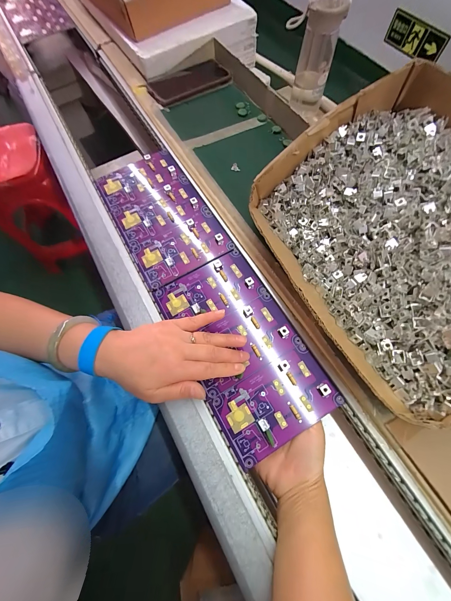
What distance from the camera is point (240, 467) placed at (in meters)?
0.275

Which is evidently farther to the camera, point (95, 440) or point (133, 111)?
point (133, 111)

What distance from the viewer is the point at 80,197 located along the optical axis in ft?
1.376

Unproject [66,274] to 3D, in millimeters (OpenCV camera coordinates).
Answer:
(-864, -139, 1332)

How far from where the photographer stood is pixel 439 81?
290mm

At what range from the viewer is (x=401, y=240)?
287 mm

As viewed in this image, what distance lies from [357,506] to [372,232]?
1.105 feet

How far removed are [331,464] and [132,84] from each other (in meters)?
0.819

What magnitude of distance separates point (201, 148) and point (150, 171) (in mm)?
106

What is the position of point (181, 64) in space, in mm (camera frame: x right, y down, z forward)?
(-101, -545, 565)

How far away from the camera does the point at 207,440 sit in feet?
0.903

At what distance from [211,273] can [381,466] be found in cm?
32.6

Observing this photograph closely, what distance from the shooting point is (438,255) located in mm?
260

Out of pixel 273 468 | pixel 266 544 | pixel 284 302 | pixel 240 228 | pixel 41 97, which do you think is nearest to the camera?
pixel 266 544

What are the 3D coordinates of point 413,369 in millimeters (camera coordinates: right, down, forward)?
(195, 71, 254)

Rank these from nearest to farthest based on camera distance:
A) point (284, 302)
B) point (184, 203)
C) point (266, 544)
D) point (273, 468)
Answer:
point (266, 544) < point (273, 468) < point (284, 302) < point (184, 203)

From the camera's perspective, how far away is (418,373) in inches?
9.91

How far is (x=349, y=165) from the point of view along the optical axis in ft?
1.097

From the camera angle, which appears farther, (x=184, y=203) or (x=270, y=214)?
(x=184, y=203)

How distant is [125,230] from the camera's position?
0.403 metres

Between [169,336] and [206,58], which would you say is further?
[206,58]

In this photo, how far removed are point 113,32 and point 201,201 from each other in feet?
2.014

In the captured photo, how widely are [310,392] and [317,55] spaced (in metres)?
0.740
